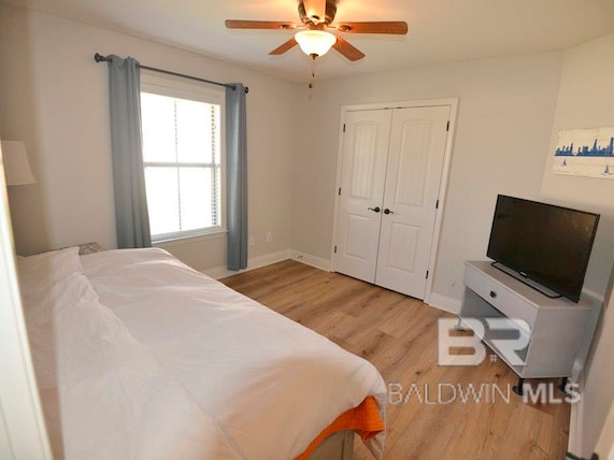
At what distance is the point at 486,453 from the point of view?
1681 mm

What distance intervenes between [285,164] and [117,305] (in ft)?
10.2

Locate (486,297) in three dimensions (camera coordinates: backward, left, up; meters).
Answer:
(-2.47, -1.42, -0.53)

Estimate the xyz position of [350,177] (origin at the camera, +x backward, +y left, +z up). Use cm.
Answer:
(-392, -54, 65)

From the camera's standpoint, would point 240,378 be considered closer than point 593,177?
Yes

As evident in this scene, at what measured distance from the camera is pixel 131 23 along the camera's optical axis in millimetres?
2496

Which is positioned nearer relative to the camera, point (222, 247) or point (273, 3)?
point (273, 3)

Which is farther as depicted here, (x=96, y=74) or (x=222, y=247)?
(x=222, y=247)

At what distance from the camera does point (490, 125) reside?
9.38ft

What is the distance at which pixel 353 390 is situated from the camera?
4.26 feet

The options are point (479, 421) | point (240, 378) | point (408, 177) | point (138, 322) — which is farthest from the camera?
point (408, 177)

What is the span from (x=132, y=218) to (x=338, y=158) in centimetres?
243

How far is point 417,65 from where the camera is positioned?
3162 millimetres

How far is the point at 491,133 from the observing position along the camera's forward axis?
2860mm

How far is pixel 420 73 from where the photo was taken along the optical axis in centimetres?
320

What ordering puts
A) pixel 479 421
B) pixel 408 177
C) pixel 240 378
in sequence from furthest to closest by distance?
pixel 408 177 > pixel 479 421 > pixel 240 378

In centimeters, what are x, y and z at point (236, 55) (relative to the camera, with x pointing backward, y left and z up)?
(-318, 72, 177)

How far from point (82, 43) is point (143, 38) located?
19.8 inches

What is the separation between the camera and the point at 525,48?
253 cm

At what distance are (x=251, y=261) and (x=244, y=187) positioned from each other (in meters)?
1.05

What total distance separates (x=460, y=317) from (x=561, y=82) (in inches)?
82.5

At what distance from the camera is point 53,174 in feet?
8.29

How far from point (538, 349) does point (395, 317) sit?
4.06 feet
